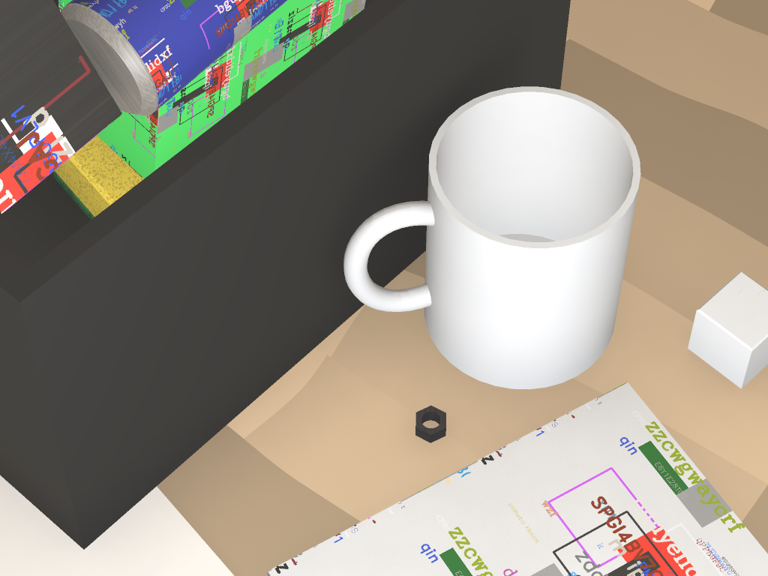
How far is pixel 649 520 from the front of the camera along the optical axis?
2.494ft

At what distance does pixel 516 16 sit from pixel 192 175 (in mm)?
191

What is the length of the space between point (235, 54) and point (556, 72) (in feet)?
0.497

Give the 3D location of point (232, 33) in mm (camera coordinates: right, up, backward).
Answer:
(-59, 100, -742)

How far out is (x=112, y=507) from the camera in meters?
0.762

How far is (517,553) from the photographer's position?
75.1 cm

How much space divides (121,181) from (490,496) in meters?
0.215

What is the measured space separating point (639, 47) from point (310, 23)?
0.190 meters

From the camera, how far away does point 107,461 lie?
0.737m

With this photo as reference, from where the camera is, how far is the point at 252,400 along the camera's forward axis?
80.5 cm

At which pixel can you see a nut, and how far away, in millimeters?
[430, 415], 801 millimeters

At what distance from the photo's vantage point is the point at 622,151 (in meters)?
0.774

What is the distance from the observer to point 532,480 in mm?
771

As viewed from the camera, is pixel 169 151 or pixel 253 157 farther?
pixel 169 151

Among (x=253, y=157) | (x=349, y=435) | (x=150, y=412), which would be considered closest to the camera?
(x=253, y=157)

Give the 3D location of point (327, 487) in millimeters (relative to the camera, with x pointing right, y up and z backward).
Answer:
(-24, -83, -784)

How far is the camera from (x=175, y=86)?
73.2cm
